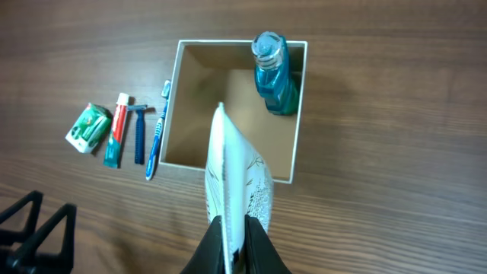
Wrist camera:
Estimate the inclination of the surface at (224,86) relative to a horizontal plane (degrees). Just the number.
1
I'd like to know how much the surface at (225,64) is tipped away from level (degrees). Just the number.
89
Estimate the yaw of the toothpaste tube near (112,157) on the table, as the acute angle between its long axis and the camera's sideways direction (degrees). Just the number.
74
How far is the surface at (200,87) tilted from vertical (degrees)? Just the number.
6
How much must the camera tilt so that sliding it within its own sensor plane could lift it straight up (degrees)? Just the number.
75
